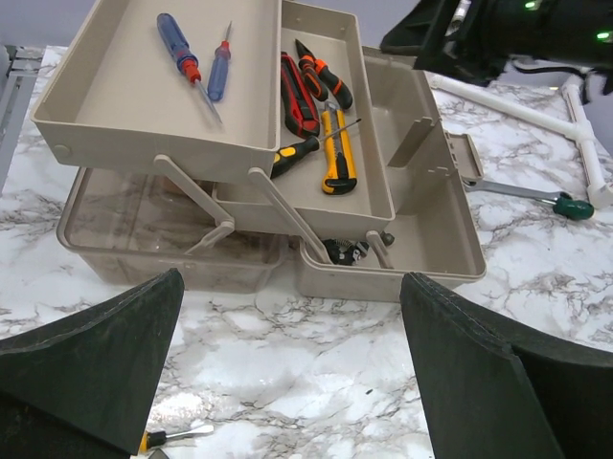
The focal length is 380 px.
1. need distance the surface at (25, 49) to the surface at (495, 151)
0.859 m
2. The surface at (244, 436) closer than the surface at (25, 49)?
Yep.
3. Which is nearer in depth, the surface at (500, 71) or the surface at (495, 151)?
The surface at (500, 71) is the nearer one.
